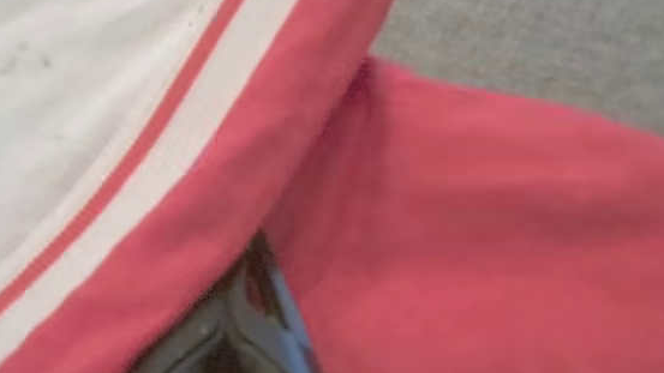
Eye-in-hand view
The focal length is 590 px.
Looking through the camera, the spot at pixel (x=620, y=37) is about 14 cm away.
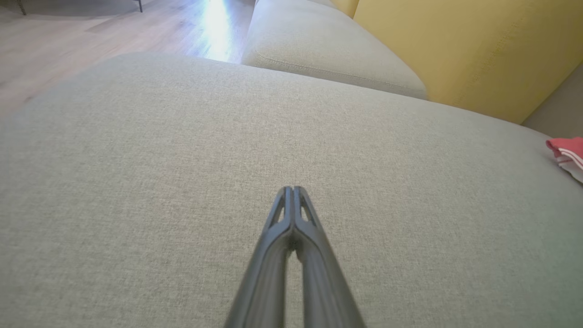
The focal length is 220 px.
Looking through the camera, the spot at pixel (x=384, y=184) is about 23 cm away.
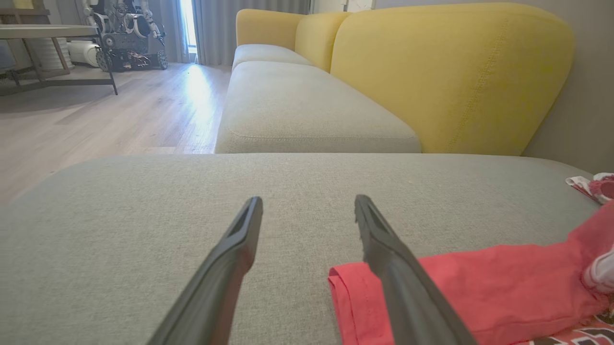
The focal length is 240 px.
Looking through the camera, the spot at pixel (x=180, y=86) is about 212 cm away.
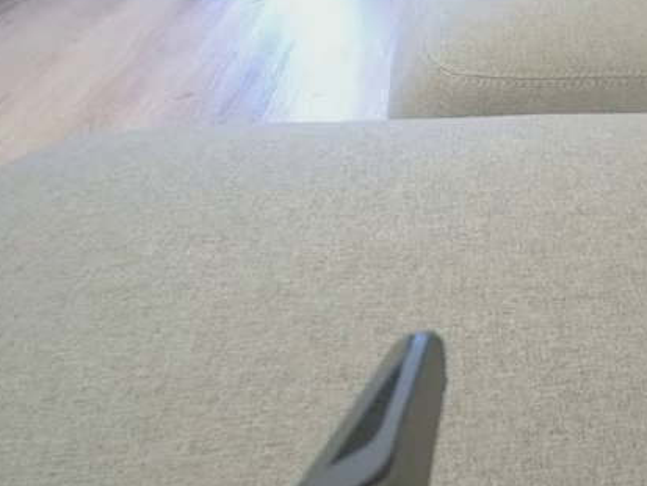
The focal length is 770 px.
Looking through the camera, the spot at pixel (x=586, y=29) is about 63 cm away.
